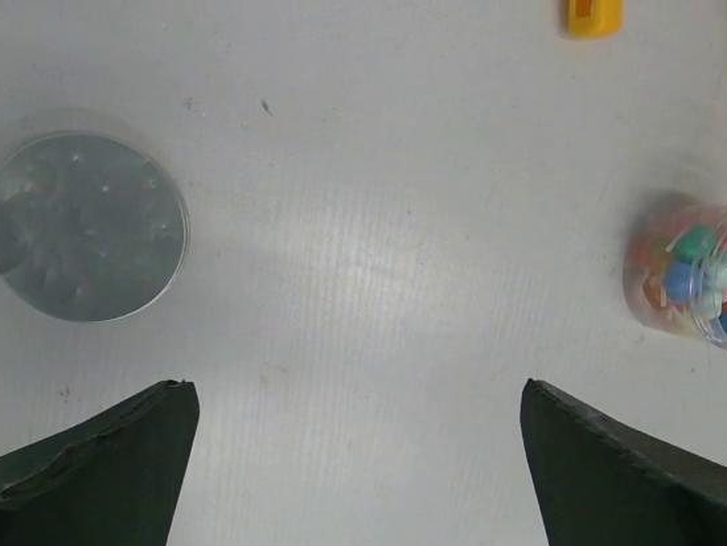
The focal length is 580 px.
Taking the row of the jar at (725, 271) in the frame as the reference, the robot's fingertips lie below it.
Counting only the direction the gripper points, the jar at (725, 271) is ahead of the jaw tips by 14.8 centimeters.
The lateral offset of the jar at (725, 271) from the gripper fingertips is 20.6 centimeters right.
